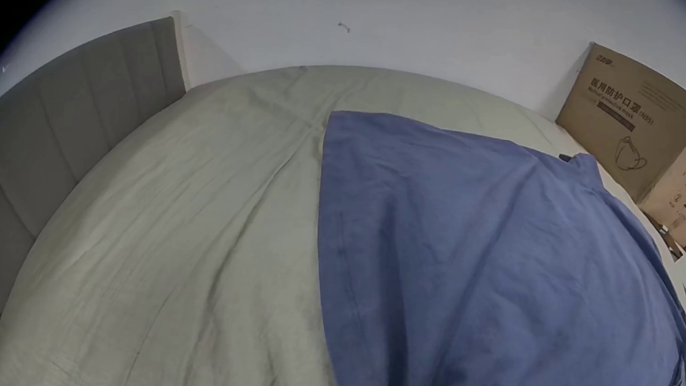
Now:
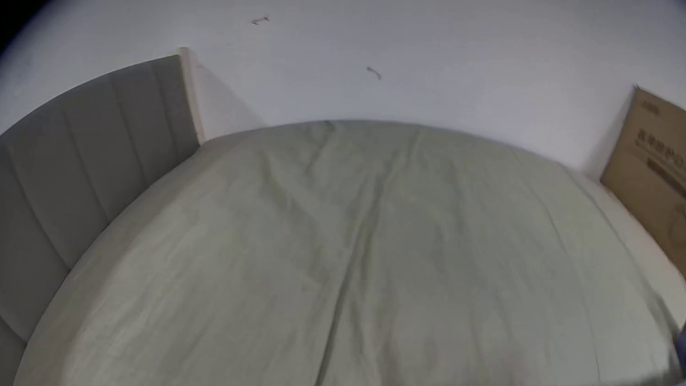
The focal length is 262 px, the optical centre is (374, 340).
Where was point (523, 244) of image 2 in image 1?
[445, 126]
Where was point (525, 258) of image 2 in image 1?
[444, 132]
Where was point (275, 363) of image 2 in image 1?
[261, 163]
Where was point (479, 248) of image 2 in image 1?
[407, 124]
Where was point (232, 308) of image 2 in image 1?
[233, 150]
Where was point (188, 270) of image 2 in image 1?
[197, 143]
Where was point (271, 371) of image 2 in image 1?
[258, 166]
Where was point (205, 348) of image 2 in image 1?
[213, 167]
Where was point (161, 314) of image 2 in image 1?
[177, 164]
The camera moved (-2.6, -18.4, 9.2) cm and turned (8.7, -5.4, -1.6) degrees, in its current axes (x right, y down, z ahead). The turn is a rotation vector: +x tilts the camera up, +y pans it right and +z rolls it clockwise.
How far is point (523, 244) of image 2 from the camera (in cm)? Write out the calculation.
In image 1: (445, 126)
Lens distortion: too large to triangulate
Depth ~ 28.8 cm
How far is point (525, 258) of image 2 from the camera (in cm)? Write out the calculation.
In image 1: (444, 132)
Lens distortion: too large to triangulate
Depth ~ 27.2 cm
